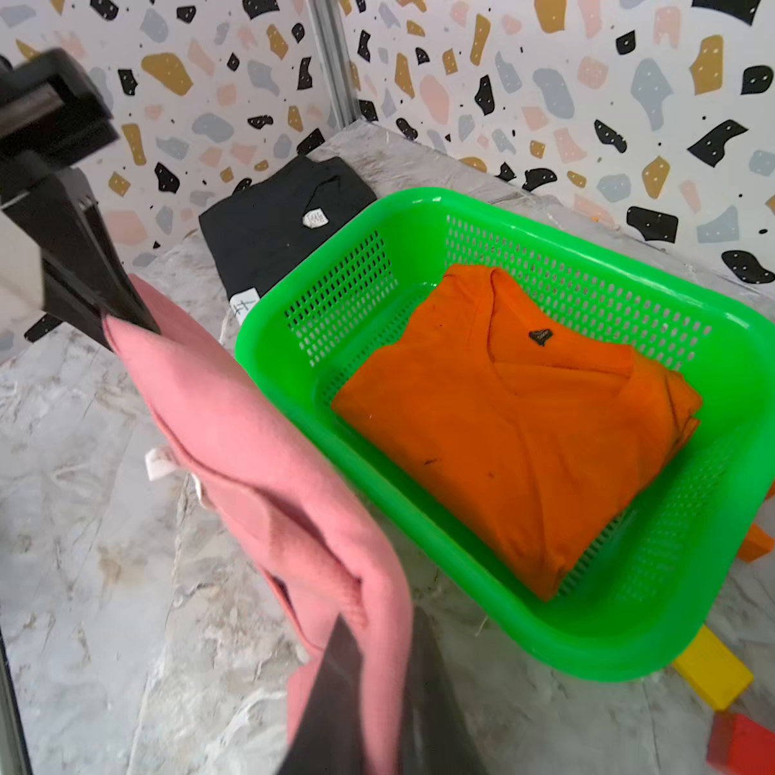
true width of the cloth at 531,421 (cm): 23.4
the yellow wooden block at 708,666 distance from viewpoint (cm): 26.9
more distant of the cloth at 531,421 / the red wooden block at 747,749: cloth
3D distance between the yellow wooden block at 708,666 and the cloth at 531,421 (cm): 17.8
